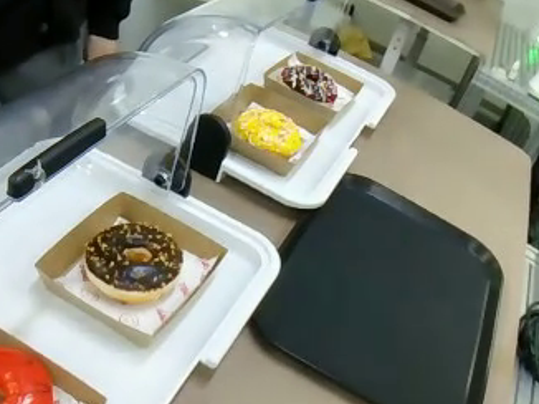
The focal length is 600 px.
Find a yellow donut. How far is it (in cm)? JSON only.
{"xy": [267, 129], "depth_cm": 76.6}
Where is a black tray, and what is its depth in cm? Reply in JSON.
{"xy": [384, 295], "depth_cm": 65.4}
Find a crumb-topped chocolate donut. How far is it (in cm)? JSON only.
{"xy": [308, 80], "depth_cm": 89.3}
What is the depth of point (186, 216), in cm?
64.7
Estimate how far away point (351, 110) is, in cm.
91.1
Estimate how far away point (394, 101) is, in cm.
98.6
